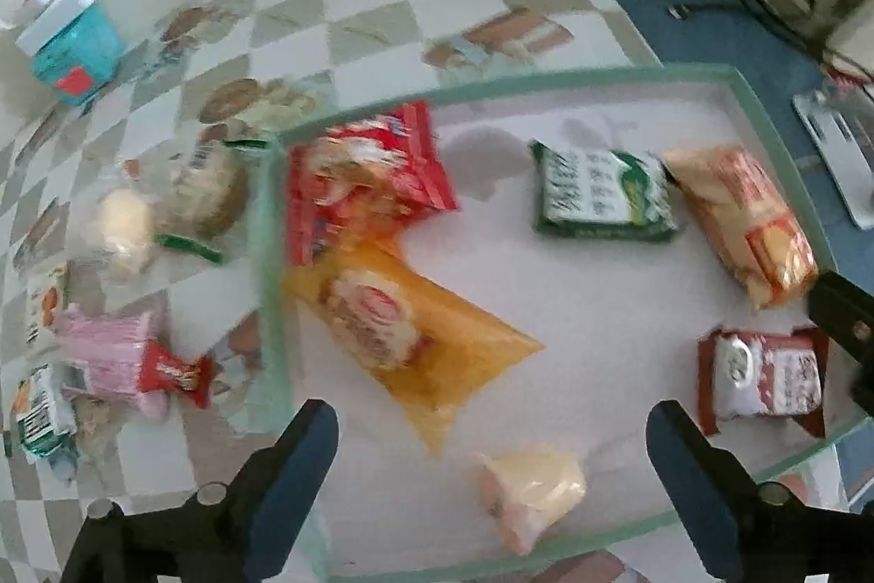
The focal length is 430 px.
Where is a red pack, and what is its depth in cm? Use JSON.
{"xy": [371, 177], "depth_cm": 18.7}
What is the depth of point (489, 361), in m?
0.167
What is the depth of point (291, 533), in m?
0.076
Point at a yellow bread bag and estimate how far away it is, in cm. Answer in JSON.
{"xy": [429, 346], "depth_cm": 15.9}
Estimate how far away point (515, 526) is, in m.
0.145
